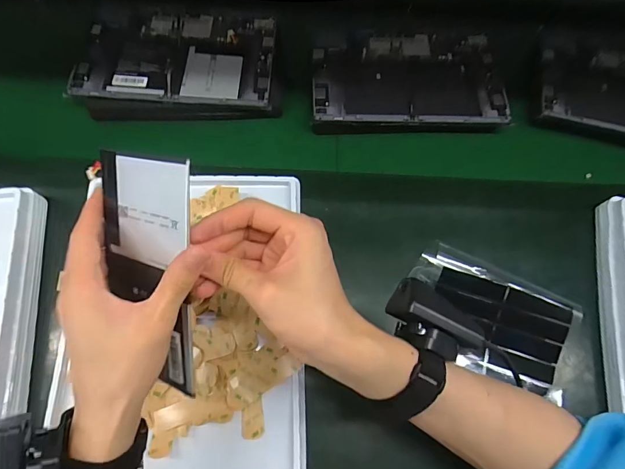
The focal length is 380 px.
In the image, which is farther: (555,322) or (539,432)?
(555,322)

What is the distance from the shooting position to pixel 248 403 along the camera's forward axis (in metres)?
0.37

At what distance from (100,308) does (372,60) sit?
1.535 feet

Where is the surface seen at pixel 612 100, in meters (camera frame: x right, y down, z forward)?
(0.428, -0.190, 0.550)

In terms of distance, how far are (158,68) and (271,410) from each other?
444 millimetres

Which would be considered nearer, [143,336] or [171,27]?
[143,336]

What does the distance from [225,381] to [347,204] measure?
0.787 feet

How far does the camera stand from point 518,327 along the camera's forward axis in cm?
40.9

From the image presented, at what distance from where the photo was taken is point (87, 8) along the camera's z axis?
21.47 inches

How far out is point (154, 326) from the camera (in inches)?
9.19

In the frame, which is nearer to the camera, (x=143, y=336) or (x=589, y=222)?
(x=143, y=336)

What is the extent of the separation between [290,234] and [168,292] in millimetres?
87

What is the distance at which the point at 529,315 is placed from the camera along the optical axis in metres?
0.41

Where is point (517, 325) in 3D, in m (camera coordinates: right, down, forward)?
(0.219, 0.098, 0.409)

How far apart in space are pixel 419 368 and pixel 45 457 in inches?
9.20

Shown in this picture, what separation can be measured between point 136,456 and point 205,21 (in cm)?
53.5

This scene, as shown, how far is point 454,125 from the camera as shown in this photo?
1.639 ft

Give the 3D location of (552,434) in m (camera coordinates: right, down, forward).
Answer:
(0.180, 0.150, 0.287)

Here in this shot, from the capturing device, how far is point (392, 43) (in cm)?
54.7

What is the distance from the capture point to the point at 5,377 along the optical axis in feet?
1.15

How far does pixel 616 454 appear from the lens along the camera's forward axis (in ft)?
0.90

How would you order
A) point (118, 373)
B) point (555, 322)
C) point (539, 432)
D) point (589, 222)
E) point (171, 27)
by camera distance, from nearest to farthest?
1. point (118, 373)
2. point (539, 432)
3. point (555, 322)
4. point (589, 222)
5. point (171, 27)

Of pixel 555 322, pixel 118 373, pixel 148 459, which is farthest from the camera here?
pixel 555 322
